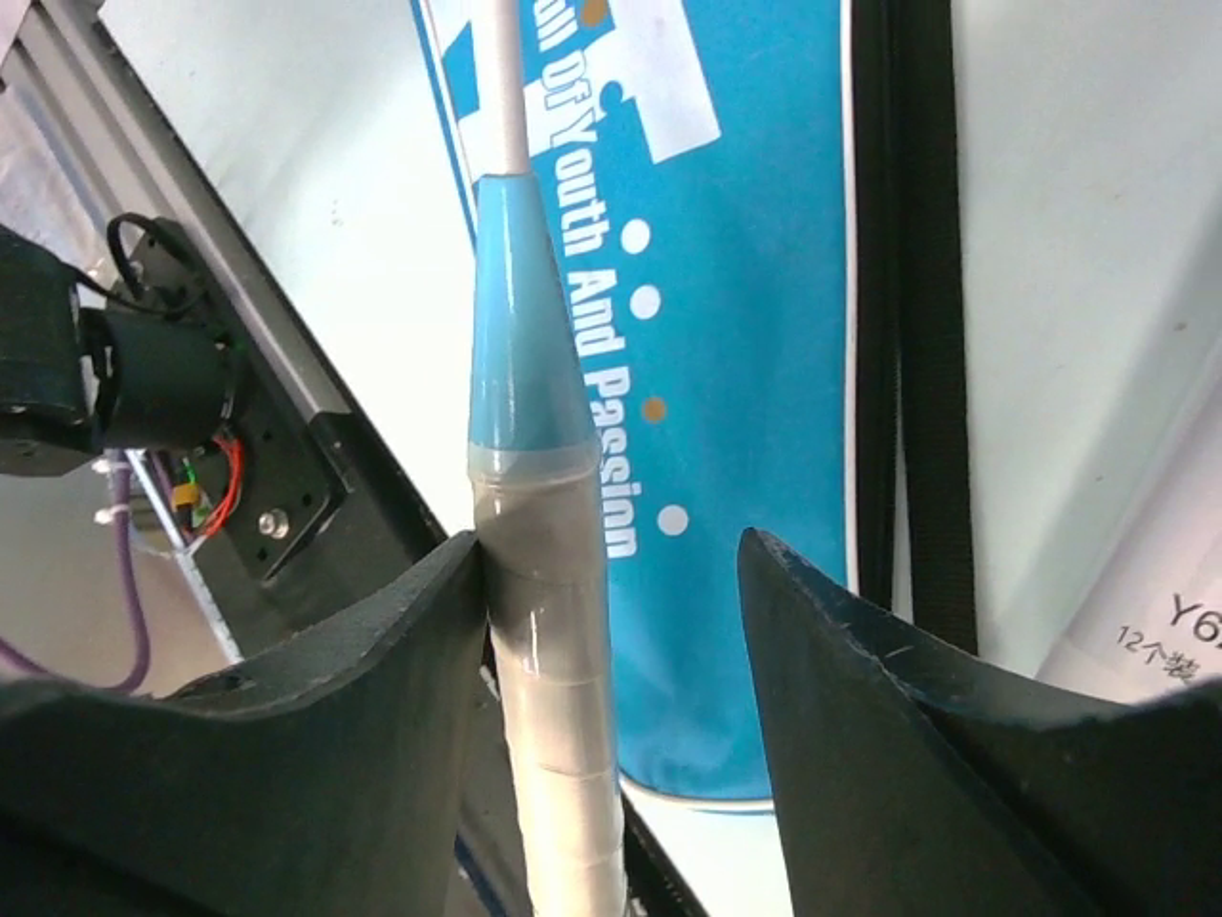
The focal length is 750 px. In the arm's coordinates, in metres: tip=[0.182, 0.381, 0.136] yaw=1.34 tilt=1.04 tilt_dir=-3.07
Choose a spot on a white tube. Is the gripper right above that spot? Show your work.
White tube: pixel (506, 94)
Going straight down, the gripper lands at: (613, 547)
Error right in the image: about 0.001 m
Error up in the image: about 0.076 m
Image right, in the arm's axes = (cos(yaw), sin(yaw)) = (cos(1.34), sin(1.34)) = (0.229, 0.973)
Image up, in the arm's axes = (-sin(yaw), cos(yaw)) = (-0.973, 0.229)
Move = error right * image right + error up * image up = 0.001 * (0.229, 0.973) + 0.076 * (-0.973, 0.229) = (-0.074, 0.018) m
Goal = tip + move = (0.182, 0.381) + (-0.074, 0.018) = (0.108, 0.399) m
Length of the move = sqrt((-0.074)^2 + 0.018^2) = 0.076 m
Lined up (within 0.02 m)? 0.076 >= 0.02, so no
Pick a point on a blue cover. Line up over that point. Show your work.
Blue cover: pixel (690, 132)
Going straight down, the gripper lands at: (613, 547)
Error right in the image: about -0.022 m (measured parallel to the ground, though from here the point appears right of the landing spot)
Error up in the image: about 0.141 m
Image right, in the arm's axes = (cos(yaw), sin(yaw)) = (cos(1.34), sin(1.34)) = (0.229, 0.973)
Image up, in the arm's axes = (-sin(yaw), cos(yaw)) = (-0.973, 0.229)
Move = error right * image right + error up * image up = -0.022 * (0.229, 0.973) + 0.141 * (-0.973, 0.229) = (-0.142, 0.011) m
Goal = tip + move = (0.182, 0.381) + (-0.142, 0.011) = (0.040, 0.392) m
Length of the move = sqrt((-0.142)^2 + 0.011^2) = 0.142 m
Lined up to begin with (within 0.02 m)? 0.142 >= 0.02, so no
